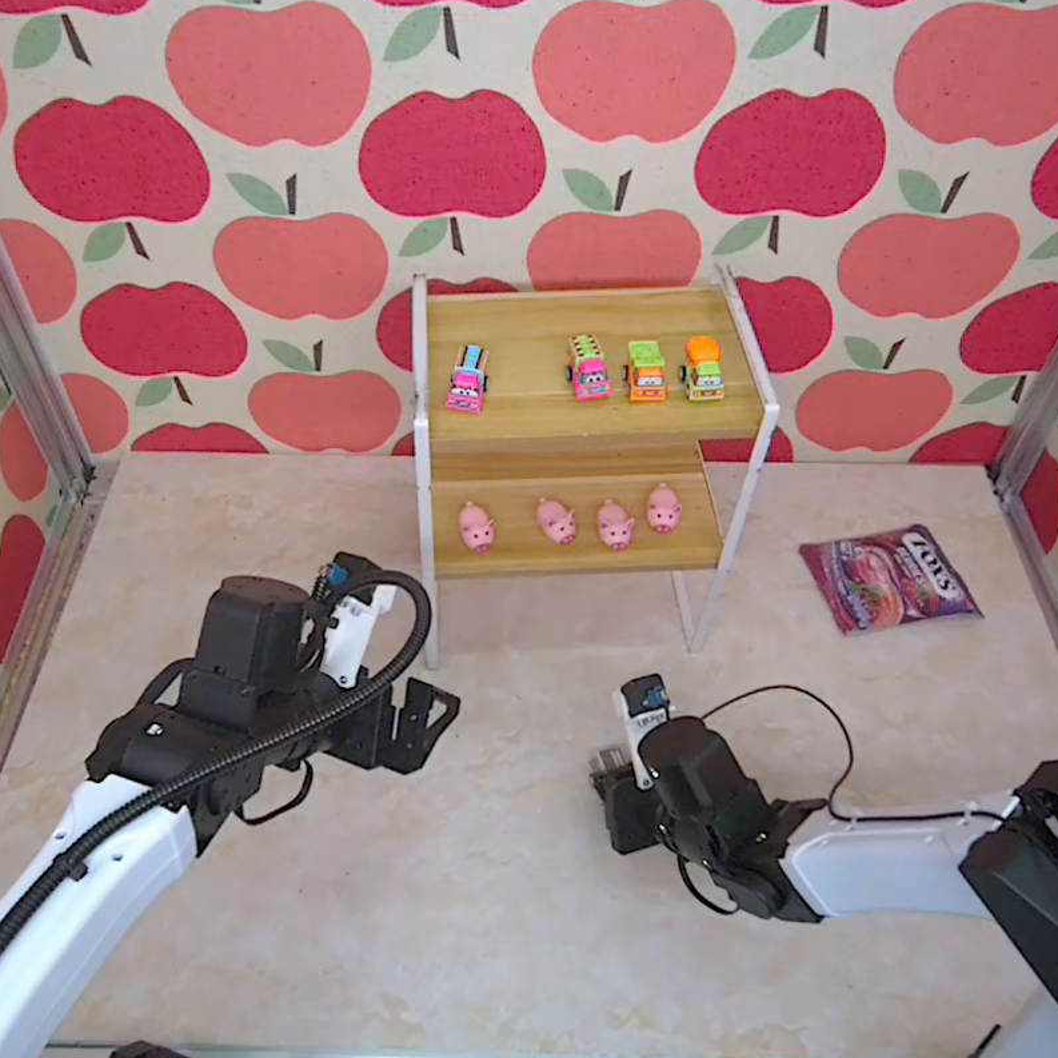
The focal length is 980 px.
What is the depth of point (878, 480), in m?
1.226
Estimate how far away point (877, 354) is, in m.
1.155
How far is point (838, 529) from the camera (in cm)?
117.7
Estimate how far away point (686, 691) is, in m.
1.029
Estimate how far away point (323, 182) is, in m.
0.993
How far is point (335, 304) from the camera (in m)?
1.092
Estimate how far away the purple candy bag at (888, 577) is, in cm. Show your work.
Edges: (816, 585), (959, 569)
Physical size ≈ 16.4 cm
Apparent size = √((959 - 816)² + (585 - 569)²) = 144 px
Depth = focal length × physical size / apparent size = 980 × 16.4 / 144 = 111.6 cm
